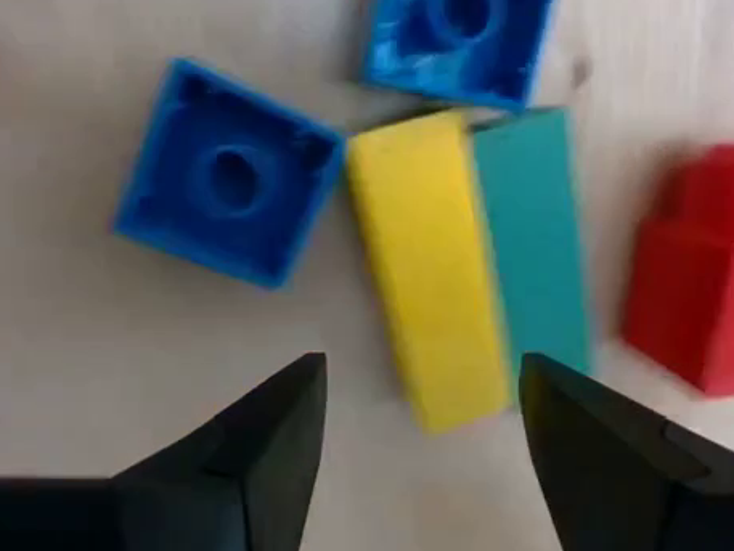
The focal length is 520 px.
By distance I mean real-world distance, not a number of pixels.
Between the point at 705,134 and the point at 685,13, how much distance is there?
3.0 cm

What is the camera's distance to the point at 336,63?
0.110 m

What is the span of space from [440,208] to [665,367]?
0.075 metres

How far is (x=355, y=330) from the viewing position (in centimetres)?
13.1

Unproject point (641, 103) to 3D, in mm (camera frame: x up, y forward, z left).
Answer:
(42, 127, -68)

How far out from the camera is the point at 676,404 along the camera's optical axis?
0.527ft

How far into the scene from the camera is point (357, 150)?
10.2 cm

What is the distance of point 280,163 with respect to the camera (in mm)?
96

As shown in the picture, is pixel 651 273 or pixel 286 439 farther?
pixel 651 273

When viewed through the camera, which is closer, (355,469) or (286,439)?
(286,439)

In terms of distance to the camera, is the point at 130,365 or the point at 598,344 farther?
the point at 598,344

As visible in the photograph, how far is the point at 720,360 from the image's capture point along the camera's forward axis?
11.8cm

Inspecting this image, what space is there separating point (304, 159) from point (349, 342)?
0.052 meters

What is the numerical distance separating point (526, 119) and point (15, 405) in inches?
5.15

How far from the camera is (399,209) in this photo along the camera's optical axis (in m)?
0.108

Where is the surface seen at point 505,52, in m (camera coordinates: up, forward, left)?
(0.044, 0.103, -0.027)

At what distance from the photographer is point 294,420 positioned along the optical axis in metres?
0.079

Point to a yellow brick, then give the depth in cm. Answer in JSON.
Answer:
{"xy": [431, 265], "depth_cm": 11.3}
